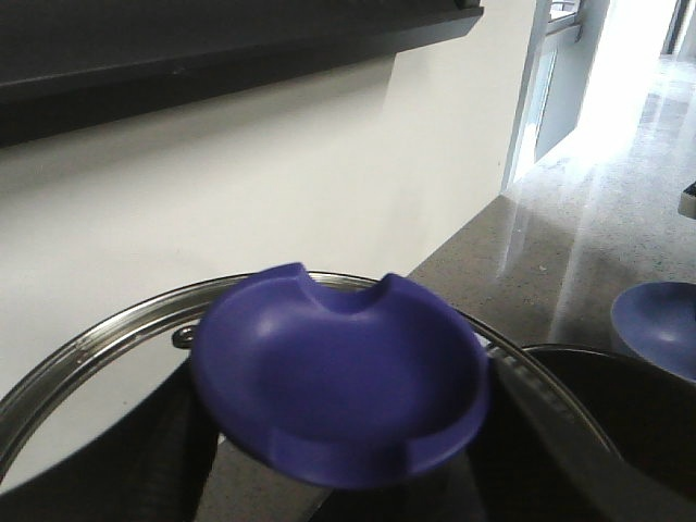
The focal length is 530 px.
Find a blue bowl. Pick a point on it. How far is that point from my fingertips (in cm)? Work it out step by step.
Where the fingertips would meet: at (346, 391), depth ≈ 11.6 cm
Blue bowl: at (351, 390), depth ≈ 10.9 cm
Ahead = object depth - fingertip depth = 10.9 - 11.6 = -0.7 cm
Right of the fingertips ≈ 0.1 cm
Down from the fingertips ≈ -0.2 cm
Straight-line distance = sqrt(ahead^2 + right^2 + down^2) = sqrt((-0.7)^2 + 0.1^2 + (-0.2)^2) = 0.7 cm
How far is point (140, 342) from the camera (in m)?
0.176
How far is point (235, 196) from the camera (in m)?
0.373
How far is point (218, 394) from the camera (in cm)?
9.6
